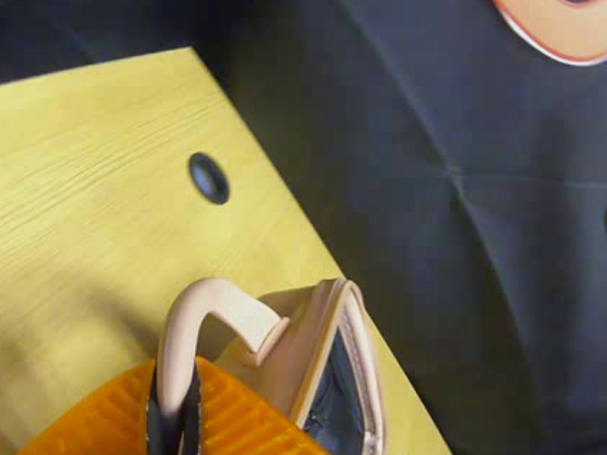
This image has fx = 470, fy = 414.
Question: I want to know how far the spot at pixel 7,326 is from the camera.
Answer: 7.3 inches

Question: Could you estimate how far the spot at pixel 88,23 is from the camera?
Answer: 18.2 inches

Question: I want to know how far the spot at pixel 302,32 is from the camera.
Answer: 17.4 inches

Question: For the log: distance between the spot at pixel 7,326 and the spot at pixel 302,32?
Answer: 16.3 inches

